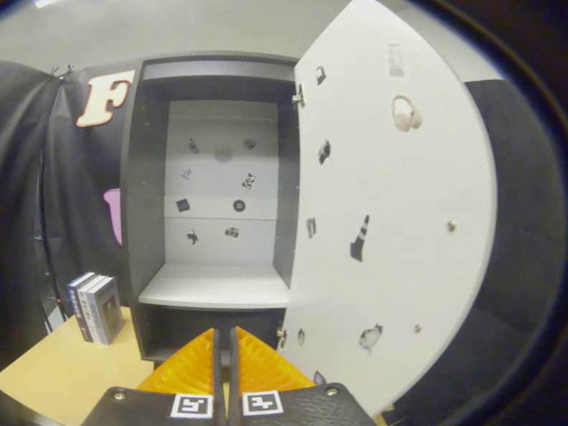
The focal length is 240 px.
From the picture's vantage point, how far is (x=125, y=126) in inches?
14.83

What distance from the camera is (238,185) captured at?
0.714m

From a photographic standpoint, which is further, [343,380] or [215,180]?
[215,180]

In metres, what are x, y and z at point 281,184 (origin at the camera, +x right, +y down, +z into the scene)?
(-0.006, -0.096, 0.692)

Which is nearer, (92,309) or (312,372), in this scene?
(312,372)

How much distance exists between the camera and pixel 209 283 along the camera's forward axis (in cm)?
54.3

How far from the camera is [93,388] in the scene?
27.7 centimetres

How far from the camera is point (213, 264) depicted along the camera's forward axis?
0.692 meters

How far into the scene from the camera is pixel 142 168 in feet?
1.537

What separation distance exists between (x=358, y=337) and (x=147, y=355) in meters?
0.488

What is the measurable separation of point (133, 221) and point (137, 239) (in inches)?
1.99

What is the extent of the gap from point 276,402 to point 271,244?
27.12 inches

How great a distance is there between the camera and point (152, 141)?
0.519m

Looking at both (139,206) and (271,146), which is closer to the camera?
(139,206)

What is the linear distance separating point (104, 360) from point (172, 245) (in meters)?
0.490

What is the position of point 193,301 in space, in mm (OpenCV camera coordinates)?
(-184, 214, 434)

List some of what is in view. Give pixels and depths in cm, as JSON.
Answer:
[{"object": "cabinet", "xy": [211, 187], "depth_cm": 69.3}, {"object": "books", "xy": [93, 307], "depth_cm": 46.6}, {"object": "tan table", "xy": [67, 381], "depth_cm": 25.2}]

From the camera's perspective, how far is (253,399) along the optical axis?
0.184 ft
